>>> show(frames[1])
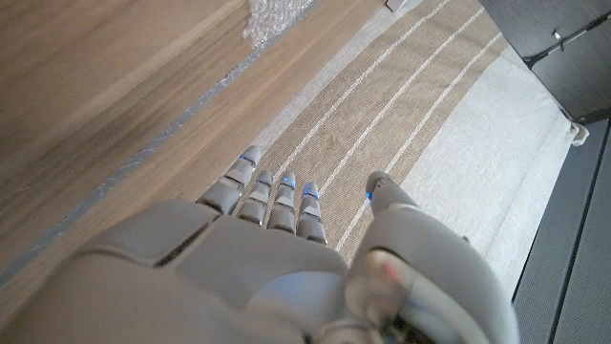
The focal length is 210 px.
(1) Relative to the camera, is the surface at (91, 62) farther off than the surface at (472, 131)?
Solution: no
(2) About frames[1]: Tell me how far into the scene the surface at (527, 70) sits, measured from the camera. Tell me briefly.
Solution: Roughly 82.1 cm.
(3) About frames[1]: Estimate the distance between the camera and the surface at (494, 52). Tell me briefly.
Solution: Approximately 79.8 cm.
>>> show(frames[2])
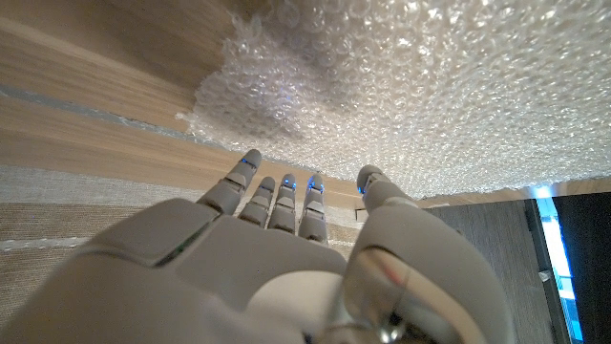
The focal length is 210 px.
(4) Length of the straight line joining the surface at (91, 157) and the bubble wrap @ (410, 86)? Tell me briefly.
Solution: Somewhere around 38.6 cm.
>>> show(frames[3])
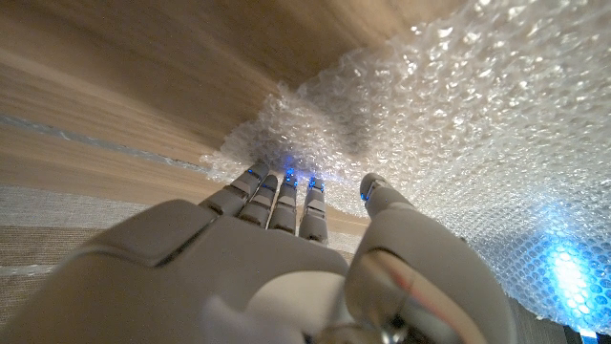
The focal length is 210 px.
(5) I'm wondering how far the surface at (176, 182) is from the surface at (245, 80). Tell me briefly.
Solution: I'd say 14.2 cm.
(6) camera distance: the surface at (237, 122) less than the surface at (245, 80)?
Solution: no
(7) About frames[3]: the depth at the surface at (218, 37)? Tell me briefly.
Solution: I'd say 6.9 cm.
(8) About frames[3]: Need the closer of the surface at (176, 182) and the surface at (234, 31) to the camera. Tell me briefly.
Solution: The surface at (234, 31) is closer.
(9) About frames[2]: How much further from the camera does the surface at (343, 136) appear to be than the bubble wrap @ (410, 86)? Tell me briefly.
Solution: Close to 7.0 cm.
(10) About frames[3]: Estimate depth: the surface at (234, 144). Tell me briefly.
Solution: About 12.7 cm.
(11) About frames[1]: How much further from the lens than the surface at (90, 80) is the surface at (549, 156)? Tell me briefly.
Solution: By about 62.9 cm.
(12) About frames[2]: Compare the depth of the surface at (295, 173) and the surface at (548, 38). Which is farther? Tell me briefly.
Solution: Farther: the surface at (295, 173)
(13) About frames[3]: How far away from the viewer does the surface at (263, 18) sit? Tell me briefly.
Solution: Roughly 6.4 cm.
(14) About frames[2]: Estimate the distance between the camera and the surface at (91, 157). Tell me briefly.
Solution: Approximately 28.2 cm.
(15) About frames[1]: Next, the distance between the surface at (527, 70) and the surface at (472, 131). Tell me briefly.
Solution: My estimate is 41.5 cm.
